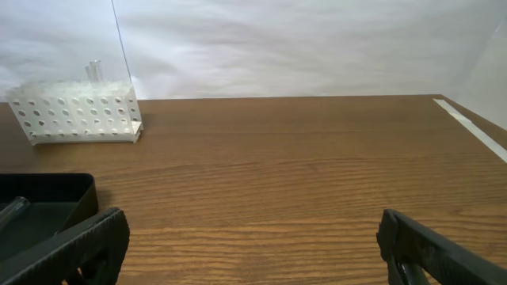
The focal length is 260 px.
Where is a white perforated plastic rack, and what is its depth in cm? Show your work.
Location: (69, 112)
Edges: (74, 82), (75, 141)
Span in the image = sqrt((75 - 74)**2 + (141 - 82)**2) = 59 px
True span ~ 10.2 cm
Distance from the camera = focal length * true span / span in the image = 260 * 10.2 / 59 = 44.9 cm
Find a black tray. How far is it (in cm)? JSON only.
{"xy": [60, 194], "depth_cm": 33.2}
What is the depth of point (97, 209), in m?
0.315
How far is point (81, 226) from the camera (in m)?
0.082
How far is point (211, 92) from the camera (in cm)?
61.8
